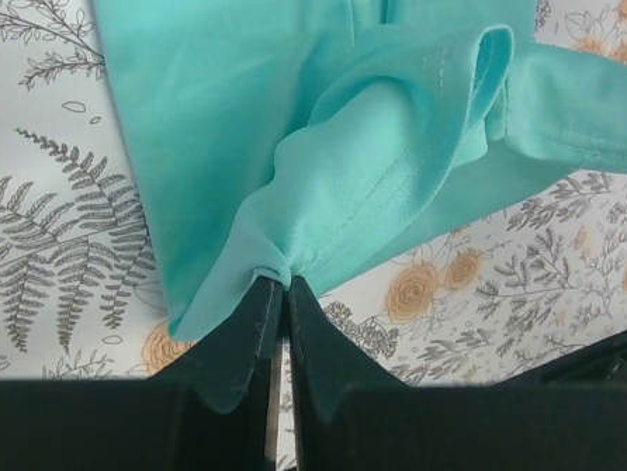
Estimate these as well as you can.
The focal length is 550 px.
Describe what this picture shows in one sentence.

A black gripper pinches a piece of teal fabric that lies partly folded over on a white surface patterned with ferns and orange flowers.

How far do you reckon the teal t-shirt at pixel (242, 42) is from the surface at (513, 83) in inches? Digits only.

4.3

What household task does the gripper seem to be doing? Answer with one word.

folding

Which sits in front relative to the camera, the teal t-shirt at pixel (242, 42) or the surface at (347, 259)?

surface at (347, 259)

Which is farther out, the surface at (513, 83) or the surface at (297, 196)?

surface at (513, 83)

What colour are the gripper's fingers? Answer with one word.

black

